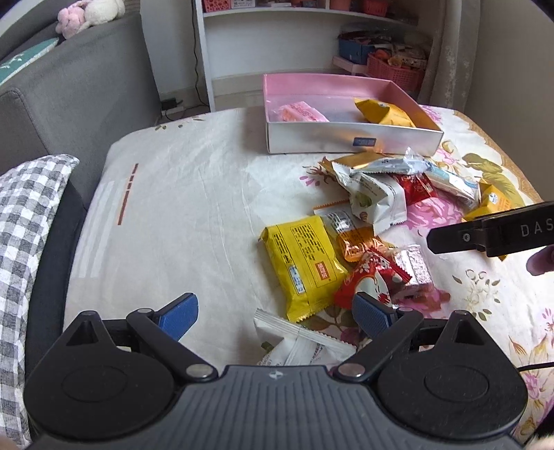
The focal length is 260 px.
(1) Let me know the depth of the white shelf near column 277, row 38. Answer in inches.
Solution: 36.8
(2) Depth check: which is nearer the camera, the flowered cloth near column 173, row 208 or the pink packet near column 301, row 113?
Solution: flowered cloth
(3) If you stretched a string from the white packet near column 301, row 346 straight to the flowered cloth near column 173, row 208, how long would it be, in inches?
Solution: 8.1
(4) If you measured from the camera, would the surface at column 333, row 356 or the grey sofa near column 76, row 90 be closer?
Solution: surface at column 333, row 356
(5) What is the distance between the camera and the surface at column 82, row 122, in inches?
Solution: 14.6
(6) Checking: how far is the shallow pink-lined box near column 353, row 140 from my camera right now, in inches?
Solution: 12.0
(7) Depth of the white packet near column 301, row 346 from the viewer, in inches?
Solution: 5.8
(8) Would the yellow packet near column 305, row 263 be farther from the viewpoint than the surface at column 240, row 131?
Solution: no
